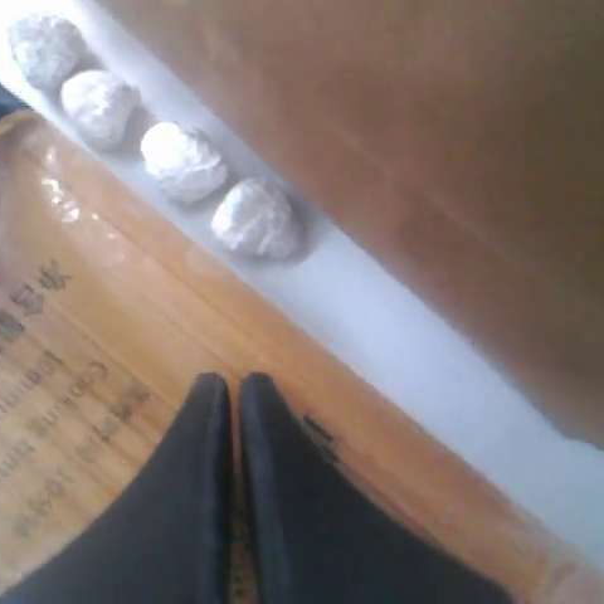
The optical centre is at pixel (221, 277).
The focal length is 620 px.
Q1. Tell me the x, y and z of the small grey foil ball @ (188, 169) as seen from the camera, in cm, with x right, y down, z forward.
A1. (-0.8, -2.4, 14.0)

